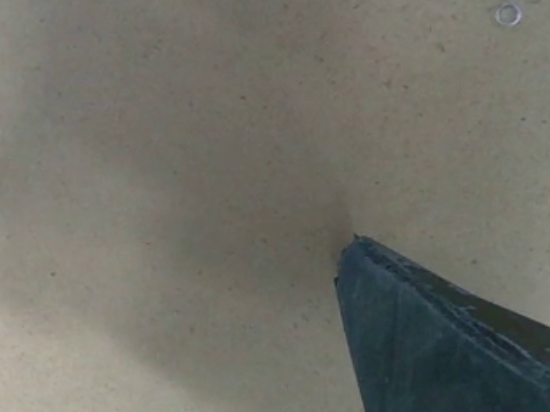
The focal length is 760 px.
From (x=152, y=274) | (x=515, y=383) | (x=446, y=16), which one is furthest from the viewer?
(x=152, y=274)

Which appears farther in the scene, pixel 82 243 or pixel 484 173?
pixel 82 243

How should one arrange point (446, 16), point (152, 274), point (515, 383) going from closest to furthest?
point (515, 383), point (446, 16), point (152, 274)

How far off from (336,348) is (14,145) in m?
0.086

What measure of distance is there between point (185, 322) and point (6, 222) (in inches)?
1.97

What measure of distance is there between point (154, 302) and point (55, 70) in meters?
0.058

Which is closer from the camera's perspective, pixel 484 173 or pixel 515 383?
pixel 515 383

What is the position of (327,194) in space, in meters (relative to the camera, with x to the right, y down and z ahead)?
(0.010, -0.002, 0.157)

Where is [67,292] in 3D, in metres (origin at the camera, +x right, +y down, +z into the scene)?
(-0.051, 0.021, 0.180)

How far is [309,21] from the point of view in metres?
0.146

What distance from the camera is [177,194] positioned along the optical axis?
0.164 meters

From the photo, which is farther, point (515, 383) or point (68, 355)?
point (68, 355)

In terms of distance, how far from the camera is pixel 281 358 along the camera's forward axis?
0.173 metres

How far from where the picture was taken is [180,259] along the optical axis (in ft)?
0.557

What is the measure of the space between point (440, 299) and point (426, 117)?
4.5cm

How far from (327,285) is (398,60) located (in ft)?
0.162

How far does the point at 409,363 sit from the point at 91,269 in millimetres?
85

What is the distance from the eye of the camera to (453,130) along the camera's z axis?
0.484ft

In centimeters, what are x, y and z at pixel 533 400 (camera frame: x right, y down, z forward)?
(2.6, 2.0, 8.5)

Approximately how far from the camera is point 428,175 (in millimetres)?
151

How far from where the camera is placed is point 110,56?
15.7 cm

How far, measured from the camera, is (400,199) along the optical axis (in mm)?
154

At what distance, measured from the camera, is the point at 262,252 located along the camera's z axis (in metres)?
0.165
